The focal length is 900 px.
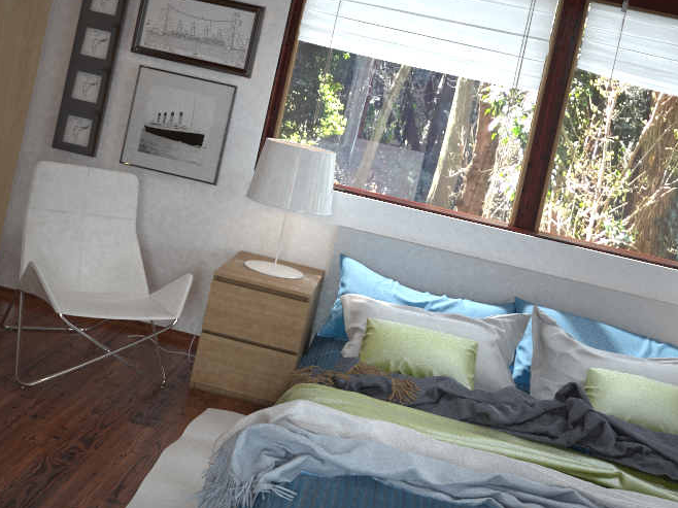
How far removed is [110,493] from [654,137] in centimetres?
300

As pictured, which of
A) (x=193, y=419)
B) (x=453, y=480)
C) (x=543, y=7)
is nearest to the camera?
(x=453, y=480)

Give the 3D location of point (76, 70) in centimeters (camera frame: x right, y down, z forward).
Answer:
(-131, -91, 440)

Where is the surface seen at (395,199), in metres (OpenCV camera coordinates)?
(0.28, -0.28, 4.54)

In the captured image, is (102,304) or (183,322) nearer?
(102,304)

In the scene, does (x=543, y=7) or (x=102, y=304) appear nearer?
(x=102, y=304)

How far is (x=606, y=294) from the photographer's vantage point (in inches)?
172

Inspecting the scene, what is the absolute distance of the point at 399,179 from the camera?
4536mm

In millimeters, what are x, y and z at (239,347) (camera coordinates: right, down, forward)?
(-423, 390, 3927)

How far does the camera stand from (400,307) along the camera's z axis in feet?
13.2

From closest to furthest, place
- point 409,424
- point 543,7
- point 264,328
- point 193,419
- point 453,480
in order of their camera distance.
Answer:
1. point 453,480
2. point 409,424
3. point 193,419
4. point 264,328
5. point 543,7

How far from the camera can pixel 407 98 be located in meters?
4.47

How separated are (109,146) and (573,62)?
2.35 m

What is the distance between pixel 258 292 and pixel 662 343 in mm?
1874

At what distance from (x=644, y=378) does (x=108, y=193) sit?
8.00 feet

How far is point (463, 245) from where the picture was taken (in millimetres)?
4420

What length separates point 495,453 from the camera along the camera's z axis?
2860mm

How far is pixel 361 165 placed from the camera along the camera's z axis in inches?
179

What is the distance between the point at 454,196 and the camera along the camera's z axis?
453cm

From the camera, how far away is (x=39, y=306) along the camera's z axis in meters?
4.62

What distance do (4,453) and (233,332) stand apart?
1146mm

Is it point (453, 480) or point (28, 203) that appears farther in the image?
point (28, 203)

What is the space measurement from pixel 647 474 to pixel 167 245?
2485 millimetres
